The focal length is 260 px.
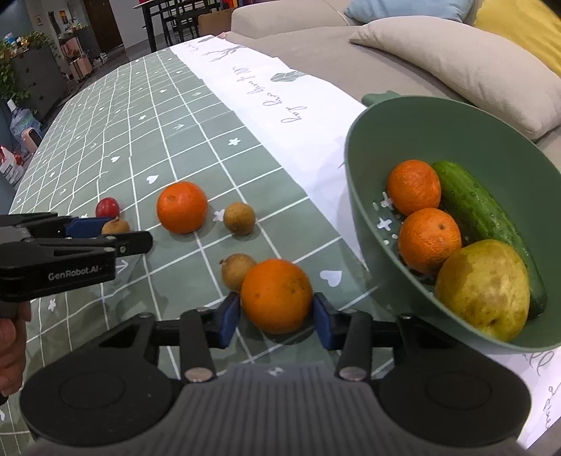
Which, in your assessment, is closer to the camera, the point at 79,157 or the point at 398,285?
the point at 398,285

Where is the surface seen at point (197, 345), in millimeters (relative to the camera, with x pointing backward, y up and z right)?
(-70, -32, -23)

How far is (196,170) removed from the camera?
0.255 m

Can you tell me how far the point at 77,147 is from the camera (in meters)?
0.350

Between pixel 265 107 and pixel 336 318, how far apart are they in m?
0.295

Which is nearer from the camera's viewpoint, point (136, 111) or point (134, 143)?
point (134, 143)

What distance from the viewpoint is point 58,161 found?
1.119ft

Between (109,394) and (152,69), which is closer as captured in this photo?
(109,394)

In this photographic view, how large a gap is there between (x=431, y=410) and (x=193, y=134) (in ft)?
1.090

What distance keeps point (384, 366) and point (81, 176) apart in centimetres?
41.0

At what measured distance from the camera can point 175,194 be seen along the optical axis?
18.8cm

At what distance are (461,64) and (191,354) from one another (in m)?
0.452

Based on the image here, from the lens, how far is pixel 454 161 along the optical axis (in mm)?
184

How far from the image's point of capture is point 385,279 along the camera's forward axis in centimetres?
10.6

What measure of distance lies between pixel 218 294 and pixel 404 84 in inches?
15.67

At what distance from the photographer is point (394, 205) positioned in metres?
0.186

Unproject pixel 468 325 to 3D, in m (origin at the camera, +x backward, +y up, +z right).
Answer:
(-0.071, -0.031, 0.067)

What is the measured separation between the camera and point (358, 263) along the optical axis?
0.586 ft

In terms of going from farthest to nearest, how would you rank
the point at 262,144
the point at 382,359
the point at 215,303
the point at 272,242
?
the point at 262,144 → the point at 272,242 → the point at 215,303 → the point at 382,359

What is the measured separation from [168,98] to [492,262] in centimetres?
48.1

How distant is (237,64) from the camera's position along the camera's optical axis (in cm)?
43.9

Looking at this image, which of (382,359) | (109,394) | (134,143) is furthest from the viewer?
(134,143)

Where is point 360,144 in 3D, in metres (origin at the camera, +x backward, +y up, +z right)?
(-0.148, 0.056, 0.050)
